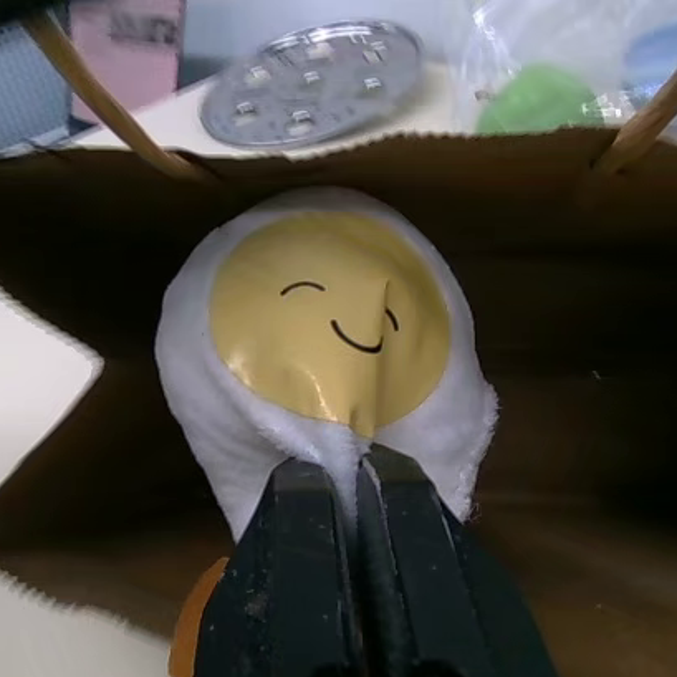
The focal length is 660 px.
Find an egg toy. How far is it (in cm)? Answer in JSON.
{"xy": [325, 355], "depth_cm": 10.4}
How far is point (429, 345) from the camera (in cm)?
12.0
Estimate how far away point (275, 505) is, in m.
0.077
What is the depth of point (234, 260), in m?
0.120
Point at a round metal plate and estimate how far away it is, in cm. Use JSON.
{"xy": [308, 75], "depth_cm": 62.1}
